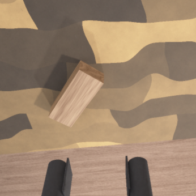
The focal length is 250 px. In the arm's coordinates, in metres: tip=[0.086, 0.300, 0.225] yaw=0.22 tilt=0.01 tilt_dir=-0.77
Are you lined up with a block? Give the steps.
Block: pixel (76, 94)
Going straight down, the gripper lands at: (101, 4)
Gap right in the image ~ -0.051 m
Gap up in the image ~ -0.132 m
Image right, in the arm's axes = (cos(yaw), sin(yaw)) = (cos(0.22), sin(0.22)) = (0.976, 0.218)
Image up, in the arm's axes = (-sin(yaw), cos(yaw)) = (-0.218, 0.976)
Move = gap right * image right + gap up * image up = -0.051 * (0.976, 0.218) + (-0.132) * (-0.218, 0.976) = (-0.021, -0.140) m
Goal = tip + move = (0.086, 0.300) + (-0.021, -0.140) = (0.065, 0.160) m
Length of the move = sqrt((-0.021)**2 + (-0.140)**2) = 0.142 m
Lined up (within 0.02 m)? 0.142 >= 0.02, so no
